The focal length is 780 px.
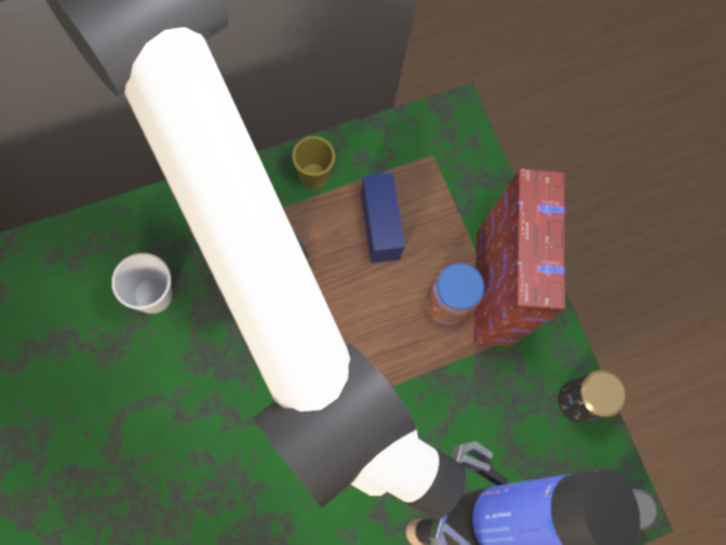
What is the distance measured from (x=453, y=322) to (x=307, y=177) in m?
0.324

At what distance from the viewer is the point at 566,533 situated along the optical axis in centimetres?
70.8

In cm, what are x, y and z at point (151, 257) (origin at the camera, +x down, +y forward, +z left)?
(-2.2, 115.8, 31.4)

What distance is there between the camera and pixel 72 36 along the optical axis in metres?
0.677

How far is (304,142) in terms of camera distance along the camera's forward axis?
1.228 meters

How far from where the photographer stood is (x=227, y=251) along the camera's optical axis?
68.1cm

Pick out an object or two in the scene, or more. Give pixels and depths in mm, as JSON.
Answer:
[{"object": "bottle", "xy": [545, 513], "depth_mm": 728}, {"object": "block", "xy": [381, 217], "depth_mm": 1210}, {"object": "box", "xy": [522, 258], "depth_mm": 995}, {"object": "cup", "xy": [313, 161], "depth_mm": 1294}]

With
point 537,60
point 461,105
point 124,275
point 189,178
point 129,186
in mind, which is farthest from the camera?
point 537,60

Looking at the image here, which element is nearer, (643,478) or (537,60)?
(643,478)

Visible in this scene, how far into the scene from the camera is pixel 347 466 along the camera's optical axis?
0.711m

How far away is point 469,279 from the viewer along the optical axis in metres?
1.152

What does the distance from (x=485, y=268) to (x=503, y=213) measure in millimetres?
124

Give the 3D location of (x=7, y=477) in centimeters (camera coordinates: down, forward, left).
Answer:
(30.1, 114.8, 52.4)

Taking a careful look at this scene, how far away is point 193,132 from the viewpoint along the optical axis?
65.9cm

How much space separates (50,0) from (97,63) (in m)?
0.064

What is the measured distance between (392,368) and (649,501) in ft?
1.362

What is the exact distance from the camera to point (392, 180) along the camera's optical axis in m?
1.228

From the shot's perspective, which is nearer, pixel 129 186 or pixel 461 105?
pixel 461 105
